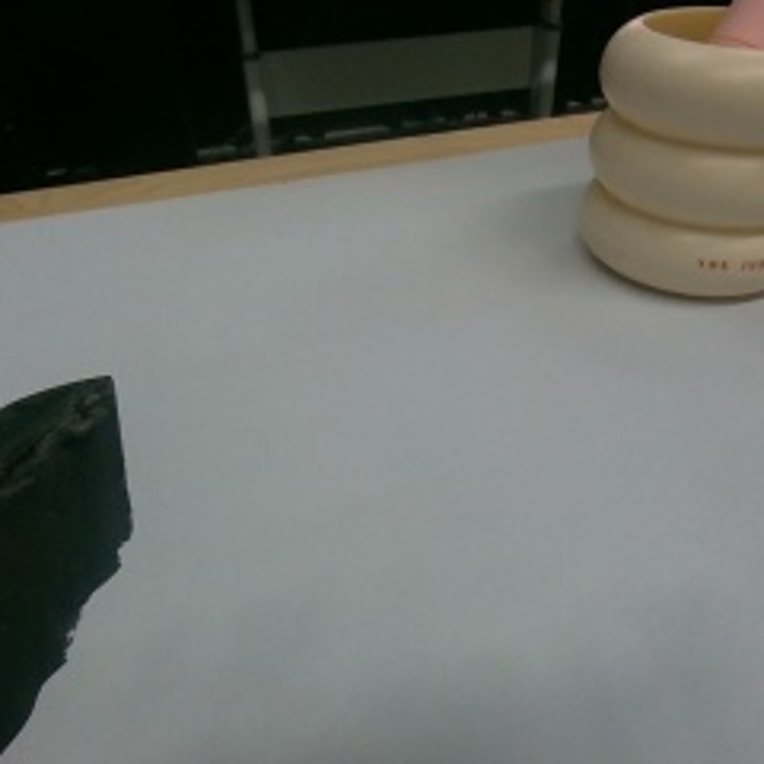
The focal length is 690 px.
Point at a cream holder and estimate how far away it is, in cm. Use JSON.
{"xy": [717, 148], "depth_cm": 25.6}
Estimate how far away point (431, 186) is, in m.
0.394
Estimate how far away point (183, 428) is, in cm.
23.4
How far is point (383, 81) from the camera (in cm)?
171.0
